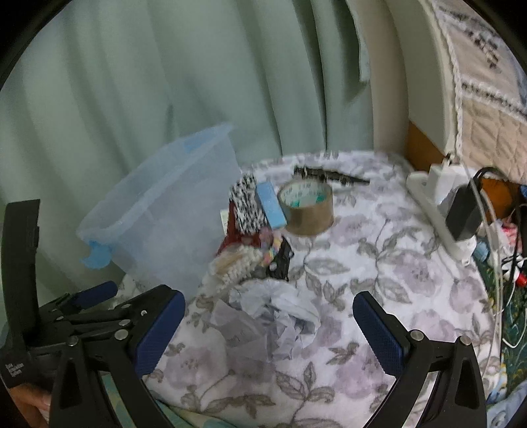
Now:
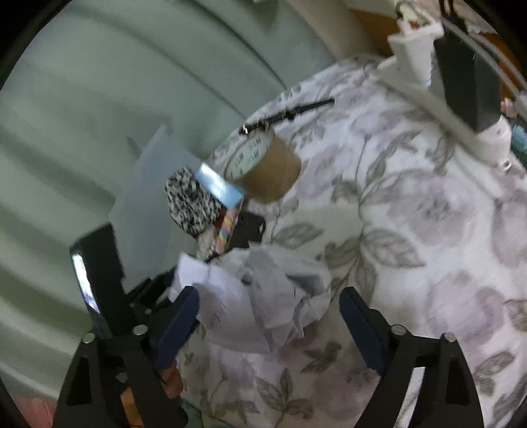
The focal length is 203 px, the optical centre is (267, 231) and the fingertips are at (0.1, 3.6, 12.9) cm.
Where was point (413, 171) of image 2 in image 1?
[412, 251]
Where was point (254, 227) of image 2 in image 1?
[288, 250]
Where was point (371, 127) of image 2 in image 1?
[391, 214]
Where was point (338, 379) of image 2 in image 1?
[356, 368]
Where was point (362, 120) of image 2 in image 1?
[386, 207]
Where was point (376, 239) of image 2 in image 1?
[385, 283]
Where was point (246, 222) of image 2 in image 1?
[285, 245]
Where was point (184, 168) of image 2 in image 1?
[253, 175]
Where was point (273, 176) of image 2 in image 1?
[319, 219]
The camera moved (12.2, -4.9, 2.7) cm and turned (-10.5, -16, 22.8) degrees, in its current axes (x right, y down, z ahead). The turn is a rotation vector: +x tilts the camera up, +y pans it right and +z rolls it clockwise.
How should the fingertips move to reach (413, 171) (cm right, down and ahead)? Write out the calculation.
In image 1: (412, 251)
Lens distortion: too large to triangulate
Depth ≈ 13.3 cm
Right of the camera ≈ 12.4 cm
Down from the camera ≈ -5.0 cm
From the fingertips = (right, down, depth) - fingertips = (12.4, -5.0, 13.3) - (0.1, 3.6, 12.9) = (12.3, -8.6, 0.4) cm
Between the fingers? no
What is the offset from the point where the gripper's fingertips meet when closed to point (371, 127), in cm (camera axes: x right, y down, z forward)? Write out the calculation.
In image 1: (391, 214)
Lens distortion: too large to triangulate
Depth ≈ 18.2 cm
Right of the camera ≈ 11.6 cm
Down from the camera ≈ -11.5 cm
From the fingertips = (right, down, depth) - fingertips = (11.6, -11.5, 18.2) - (0.1, 3.6, 12.9) = (11.5, -15.1, 5.3) cm
Between the fingers? no
